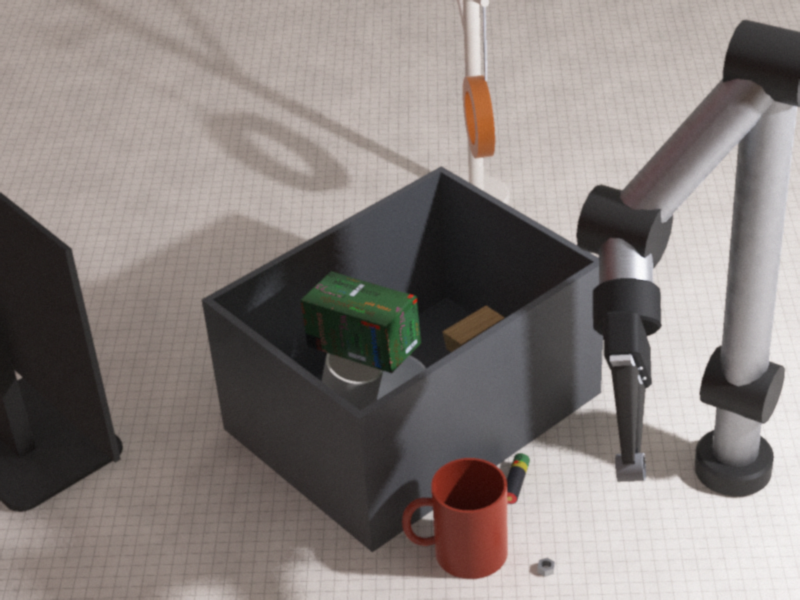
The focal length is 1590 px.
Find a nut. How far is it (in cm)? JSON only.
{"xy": [546, 570], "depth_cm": 186.1}
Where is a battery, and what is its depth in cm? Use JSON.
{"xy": [516, 476], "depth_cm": 196.7}
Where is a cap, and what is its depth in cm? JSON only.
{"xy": [631, 469], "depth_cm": 157.7}
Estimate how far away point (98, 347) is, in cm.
223.5
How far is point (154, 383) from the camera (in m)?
2.170
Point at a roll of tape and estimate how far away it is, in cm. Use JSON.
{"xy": [478, 116], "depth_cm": 217.1}
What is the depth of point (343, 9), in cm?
294.9
